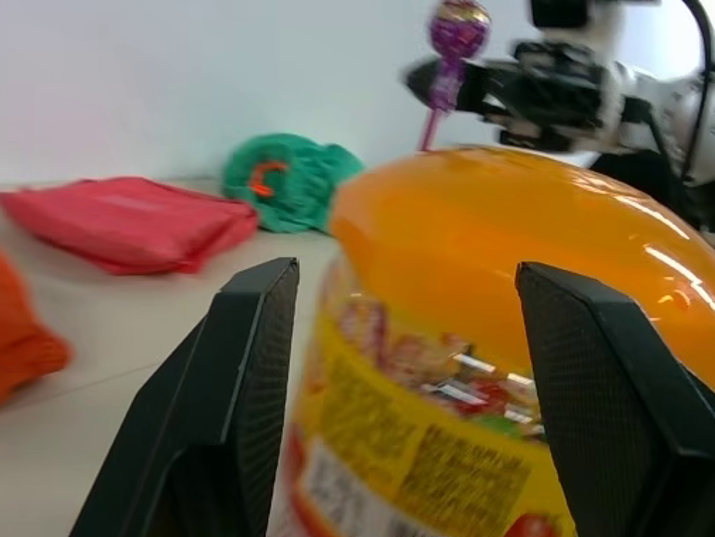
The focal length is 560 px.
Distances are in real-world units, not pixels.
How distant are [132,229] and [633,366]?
0.519 m

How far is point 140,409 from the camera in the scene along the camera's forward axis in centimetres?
6.5

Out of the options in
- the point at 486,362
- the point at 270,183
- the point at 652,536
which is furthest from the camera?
the point at 270,183

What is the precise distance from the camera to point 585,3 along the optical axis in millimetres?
286

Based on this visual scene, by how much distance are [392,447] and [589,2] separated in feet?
0.843

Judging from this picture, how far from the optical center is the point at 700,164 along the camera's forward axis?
0.340m

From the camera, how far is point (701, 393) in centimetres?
6.3

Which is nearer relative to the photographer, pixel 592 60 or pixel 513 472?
pixel 513 472

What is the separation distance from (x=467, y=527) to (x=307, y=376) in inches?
2.75

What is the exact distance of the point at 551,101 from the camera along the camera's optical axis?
11.57 inches

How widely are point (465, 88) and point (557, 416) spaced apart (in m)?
0.248

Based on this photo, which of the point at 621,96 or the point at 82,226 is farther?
the point at 82,226

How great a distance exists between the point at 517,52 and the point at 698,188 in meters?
0.152

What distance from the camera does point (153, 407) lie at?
0.213 ft

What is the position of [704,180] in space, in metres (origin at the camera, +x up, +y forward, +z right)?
(0.056, 0.345, 0.221)

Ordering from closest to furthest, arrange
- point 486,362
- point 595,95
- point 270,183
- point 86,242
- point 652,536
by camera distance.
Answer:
point 652,536 < point 486,362 < point 595,95 < point 86,242 < point 270,183

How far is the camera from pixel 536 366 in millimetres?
100

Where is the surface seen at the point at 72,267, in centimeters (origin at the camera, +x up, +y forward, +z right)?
(0.1, 49.5, -25.3)

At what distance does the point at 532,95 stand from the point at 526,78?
14mm

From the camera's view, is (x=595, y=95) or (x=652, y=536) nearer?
(x=652, y=536)

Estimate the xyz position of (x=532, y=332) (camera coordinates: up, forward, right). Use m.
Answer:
(-0.012, 0.105, 0.033)

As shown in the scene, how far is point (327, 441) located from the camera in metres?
0.173

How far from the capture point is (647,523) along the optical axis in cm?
6.3
